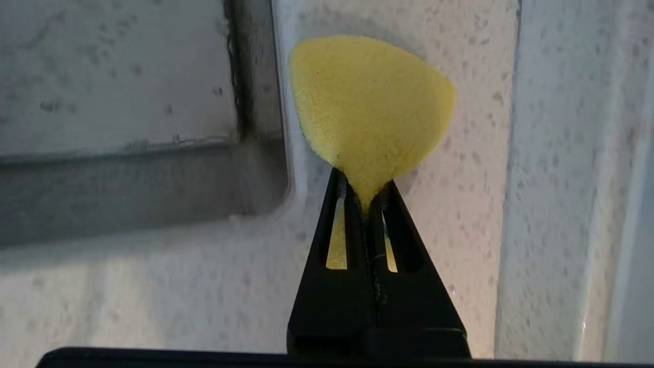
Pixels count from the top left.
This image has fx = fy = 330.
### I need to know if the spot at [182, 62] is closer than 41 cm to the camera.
yes

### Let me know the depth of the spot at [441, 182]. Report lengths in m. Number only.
0.15

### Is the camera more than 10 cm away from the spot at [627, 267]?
yes

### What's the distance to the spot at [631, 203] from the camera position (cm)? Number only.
12

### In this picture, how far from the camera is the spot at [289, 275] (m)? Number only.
0.14

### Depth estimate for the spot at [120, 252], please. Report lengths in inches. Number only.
5

